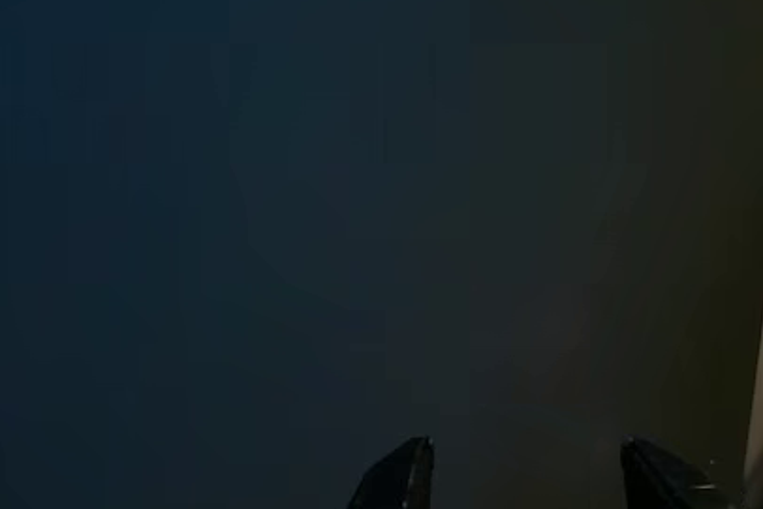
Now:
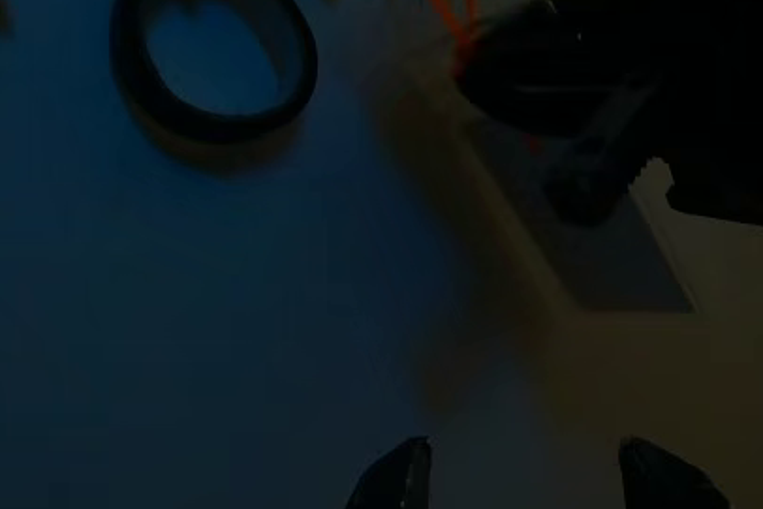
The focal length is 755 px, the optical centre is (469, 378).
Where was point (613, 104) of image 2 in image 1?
out of view
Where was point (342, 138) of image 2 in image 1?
out of view
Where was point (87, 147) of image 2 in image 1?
out of view
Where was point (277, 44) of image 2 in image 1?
out of view
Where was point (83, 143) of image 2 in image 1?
out of view
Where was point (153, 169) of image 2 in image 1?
out of view
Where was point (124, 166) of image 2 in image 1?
out of view
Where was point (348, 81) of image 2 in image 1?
out of view
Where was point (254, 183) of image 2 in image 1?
out of view
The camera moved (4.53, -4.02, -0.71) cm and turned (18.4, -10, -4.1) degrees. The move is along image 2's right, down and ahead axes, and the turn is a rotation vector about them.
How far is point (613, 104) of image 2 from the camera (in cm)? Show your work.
Same point in image 1: out of view, so can't triangulate
Depth ≈ 15.0 cm
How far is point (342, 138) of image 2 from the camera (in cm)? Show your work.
Same point in image 1: out of view, so can't triangulate
Depth ≈ 21.1 cm
